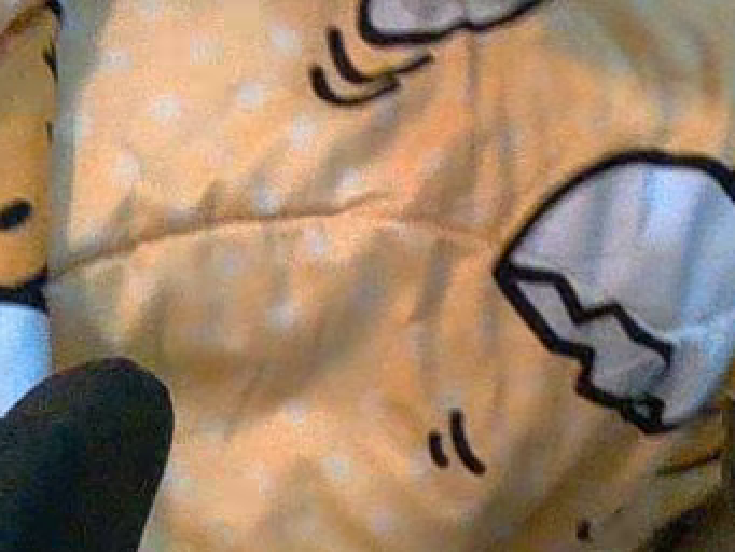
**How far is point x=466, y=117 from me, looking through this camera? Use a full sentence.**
From where the picture was taken, point x=466, y=117 is about 317 mm away.

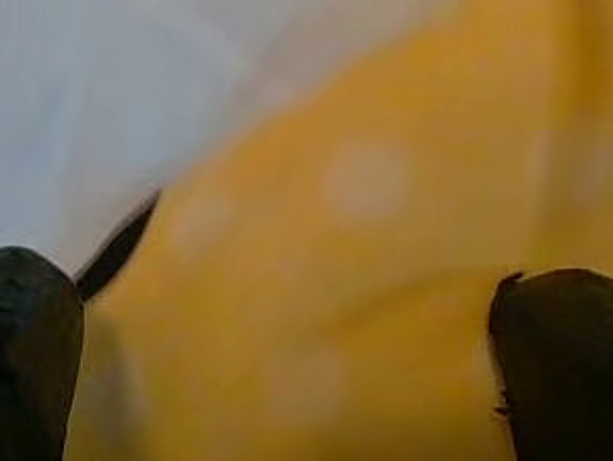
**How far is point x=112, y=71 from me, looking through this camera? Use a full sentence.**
From where the picture was taken, point x=112, y=71 is about 132 mm away.

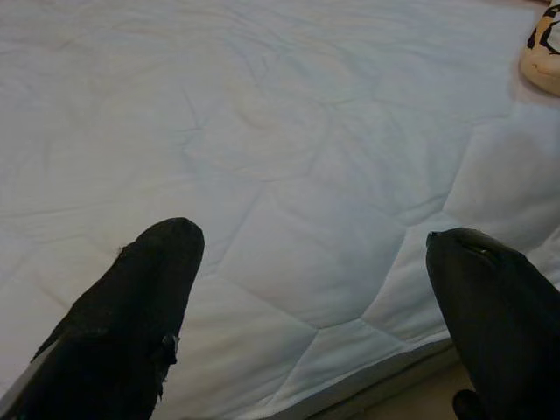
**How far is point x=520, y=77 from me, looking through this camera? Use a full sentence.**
From where the picture was taken, point x=520, y=77 is about 326 mm away.

